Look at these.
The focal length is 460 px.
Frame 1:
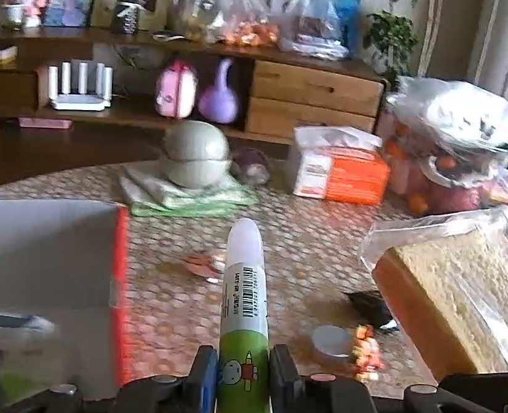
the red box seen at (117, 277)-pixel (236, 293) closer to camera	pixel (236, 293)
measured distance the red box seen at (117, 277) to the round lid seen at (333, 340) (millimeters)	208
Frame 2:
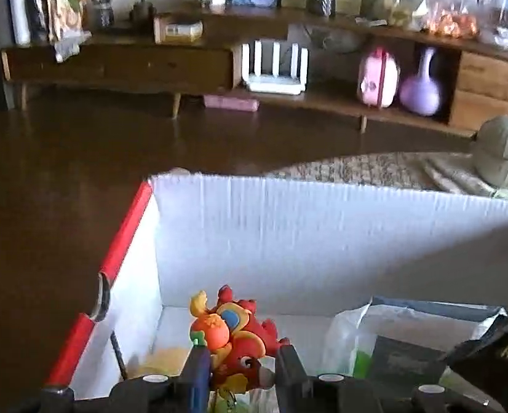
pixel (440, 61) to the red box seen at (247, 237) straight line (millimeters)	1546
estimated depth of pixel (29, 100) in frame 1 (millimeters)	1691
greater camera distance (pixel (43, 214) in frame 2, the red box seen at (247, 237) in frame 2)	pixel (43, 214) in frame 2
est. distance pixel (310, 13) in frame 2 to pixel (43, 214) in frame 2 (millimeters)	1239
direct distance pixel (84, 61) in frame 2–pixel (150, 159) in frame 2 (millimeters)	612
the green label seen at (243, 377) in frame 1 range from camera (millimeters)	131
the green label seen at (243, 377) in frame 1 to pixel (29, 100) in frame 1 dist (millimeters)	1871
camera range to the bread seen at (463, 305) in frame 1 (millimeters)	173
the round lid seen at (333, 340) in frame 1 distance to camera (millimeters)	395
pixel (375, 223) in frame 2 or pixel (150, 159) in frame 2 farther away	pixel (150, 159) in frame 2
